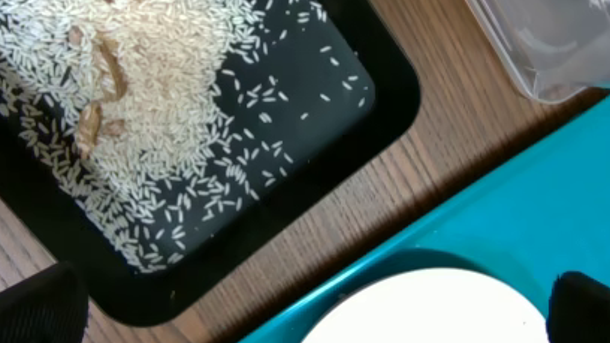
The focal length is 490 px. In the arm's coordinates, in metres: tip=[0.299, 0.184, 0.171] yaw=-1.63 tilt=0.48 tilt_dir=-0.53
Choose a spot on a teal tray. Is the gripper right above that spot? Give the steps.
Teal tray: at (606, 205)
Spot straight below the gripper: (245, 170)
Error right in the picture ≈ 0.235 m
Error up in the picture ≈ -0.029 m
Picture right, in the arm's axes = (cos(yaw), sin(yaw)) = (cos(-1.63), sin(-1.63)) = (-0.059, -0.998)
Picture up, in the arm's axes = (-sin(yaw), cos(yaw)) = (0.998, -0.059)
Move = error right × picture right + error up × picture up = 0.235 × (-0.059, -0.998) + (-0.029) × (0.998, -0.059) = (-0.043, -0.233) m
Target = tip + move = (0.299, 0.184) + (-0.043, -0.233) = (0.256, -0.049) m
Length of the move = √((-0.043)² + (-0.233)²) = 0.237 m
Lined up (within 0.02 m)? 0.237 ≥ 0.02, so no
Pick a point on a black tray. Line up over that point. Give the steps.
Black tray: at (144, 298)
Spot straight below the gripper: (245, 170)
Error right in the picture ≈ -0.051 m
Error up in the picture ≈ -0.061 m
Picture right, in the arm's axes = (cos(yaw), sin(yaw)) = (cos(-1.63), sin(-1.63)) = (-0.059, -0.998)
Picture up, in the arm's axes = (-sin(yaw), cos(yaw)) = (0.998, -0.059)
Move = error right × picture right + error up × picture up = -0.051 × (-0.059, -0.998) + (-0.061) × (0.998, -0.059) = (-0.058, 0.054) m
Target = tip + move = (0.299, 0.184) + (-0.058, 0.054) = (0.241, 0.238) m
Length of the move = √((-0.058)² + 0.054²) = 0.079 m
Lined up already (within 0.02 m)? 0.079 ≥ 0.02, so no
